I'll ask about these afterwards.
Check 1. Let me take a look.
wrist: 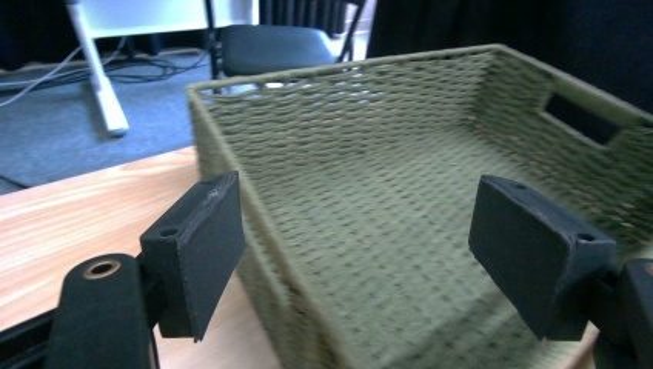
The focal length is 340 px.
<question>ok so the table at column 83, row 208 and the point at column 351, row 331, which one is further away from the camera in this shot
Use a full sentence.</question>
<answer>From the camera's viewpoint, the farther of the table at column 83, row 208 and the point at column 351, row 331 is the table at column 83, row 208.</answer>
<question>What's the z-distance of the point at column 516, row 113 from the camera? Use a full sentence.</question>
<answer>Measured from the camera, the point at column 516, row 113 is 417 millimeters away.</answer>
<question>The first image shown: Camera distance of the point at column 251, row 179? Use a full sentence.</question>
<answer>The point at column 251, row 179 sits 329 millimeters from the camera.</answer>
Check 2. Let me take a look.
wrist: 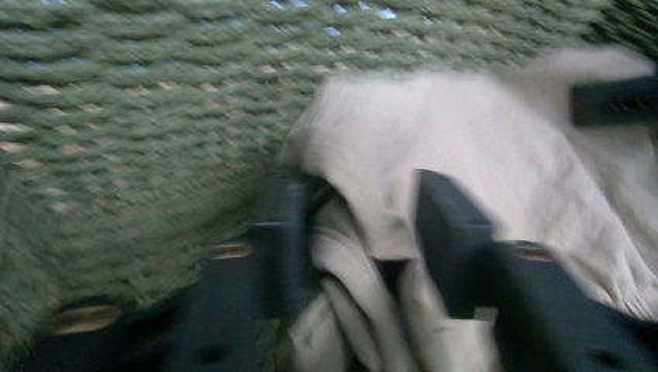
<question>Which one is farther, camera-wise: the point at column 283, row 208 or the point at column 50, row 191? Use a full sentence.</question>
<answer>Seen from the camera, of the point at column 283, row 208 and the point at column 50, row 191 the further one is the point at column 50, row 191.</answer>
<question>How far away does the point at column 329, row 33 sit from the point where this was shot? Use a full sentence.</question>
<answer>Relative to the camera, the point at column 329, row 33 sits at a depth of 143 millimeters.</answer>
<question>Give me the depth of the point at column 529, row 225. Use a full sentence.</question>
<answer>The photo places the point at column 529, row 225 at a depth of 170 millimeters.</answer>
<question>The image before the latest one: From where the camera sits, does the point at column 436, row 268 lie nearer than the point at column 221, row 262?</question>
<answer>nope</answer>
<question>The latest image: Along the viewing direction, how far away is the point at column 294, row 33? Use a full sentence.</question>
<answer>Along the camera's viewing axis, the point at column 294, row 33 is 134 millimeters out.</answer>
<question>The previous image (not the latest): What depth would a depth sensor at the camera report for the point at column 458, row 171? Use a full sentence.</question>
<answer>Looking through the camera, the point at column 458, row 171 is about 401 millimeters away.</answer>
